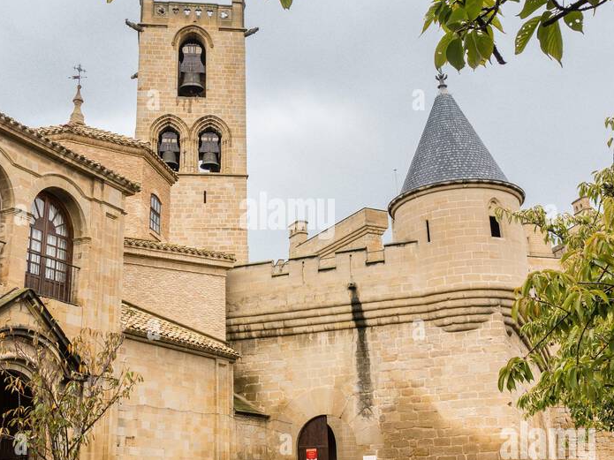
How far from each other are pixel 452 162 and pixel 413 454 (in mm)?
8800

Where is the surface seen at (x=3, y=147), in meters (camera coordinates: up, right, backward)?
(1.71, -6.39, -14.65)

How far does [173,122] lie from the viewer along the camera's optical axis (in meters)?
33.4

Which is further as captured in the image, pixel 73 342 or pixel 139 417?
pixel 139 417

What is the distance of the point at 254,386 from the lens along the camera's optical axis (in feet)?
73.2

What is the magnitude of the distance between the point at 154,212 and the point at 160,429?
10975mm

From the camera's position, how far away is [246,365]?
22.7 metres

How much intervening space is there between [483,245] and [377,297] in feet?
11.6

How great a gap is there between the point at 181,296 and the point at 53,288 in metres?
5.87

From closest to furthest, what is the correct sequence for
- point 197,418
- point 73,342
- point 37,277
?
point 73,342
point 37,277
point 197,418

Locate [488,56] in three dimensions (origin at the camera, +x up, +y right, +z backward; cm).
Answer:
(75, 79, -311)

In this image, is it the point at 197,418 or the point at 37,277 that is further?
the point at 197,418

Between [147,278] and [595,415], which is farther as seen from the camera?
[147,278]

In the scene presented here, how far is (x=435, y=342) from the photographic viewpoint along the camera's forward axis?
20.7 m

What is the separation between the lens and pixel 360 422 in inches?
826

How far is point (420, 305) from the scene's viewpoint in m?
21.0

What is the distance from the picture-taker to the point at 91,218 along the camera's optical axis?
1663 cm

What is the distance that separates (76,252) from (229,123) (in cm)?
1829

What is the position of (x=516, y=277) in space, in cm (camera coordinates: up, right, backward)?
(-142, 614, -2079)

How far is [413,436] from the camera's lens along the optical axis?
2005cm

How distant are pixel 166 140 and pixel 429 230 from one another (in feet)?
53.6

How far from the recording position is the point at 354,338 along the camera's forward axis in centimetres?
2172

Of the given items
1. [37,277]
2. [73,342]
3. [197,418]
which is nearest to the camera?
[73,342]
